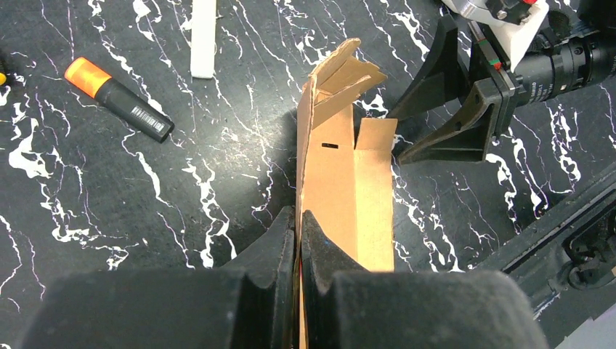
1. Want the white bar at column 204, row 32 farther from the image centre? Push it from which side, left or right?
right
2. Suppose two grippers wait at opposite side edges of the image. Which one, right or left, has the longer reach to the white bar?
right
